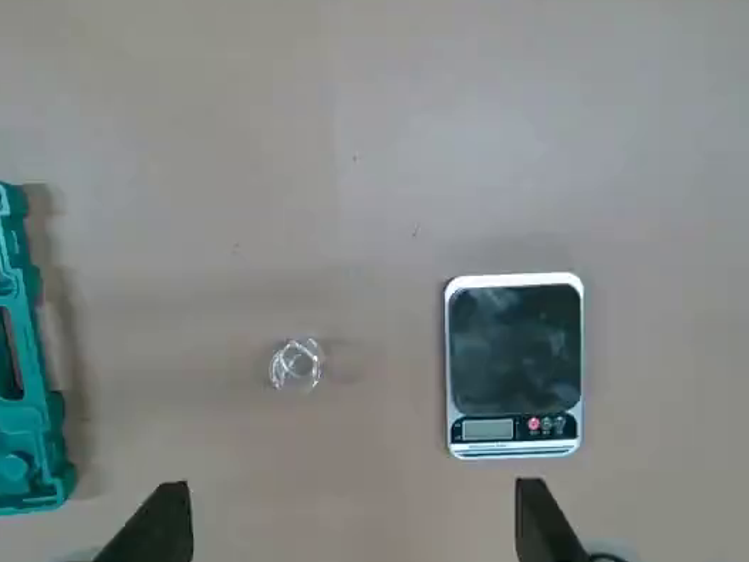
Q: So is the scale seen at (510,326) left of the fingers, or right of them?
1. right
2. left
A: 1. right
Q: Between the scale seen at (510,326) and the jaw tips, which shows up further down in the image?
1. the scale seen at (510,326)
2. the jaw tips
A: 2. the jaw tips
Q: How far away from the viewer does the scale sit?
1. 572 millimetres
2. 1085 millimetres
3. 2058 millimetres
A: 1. 572 millimetres
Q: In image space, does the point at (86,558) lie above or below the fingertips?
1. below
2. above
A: 1. below
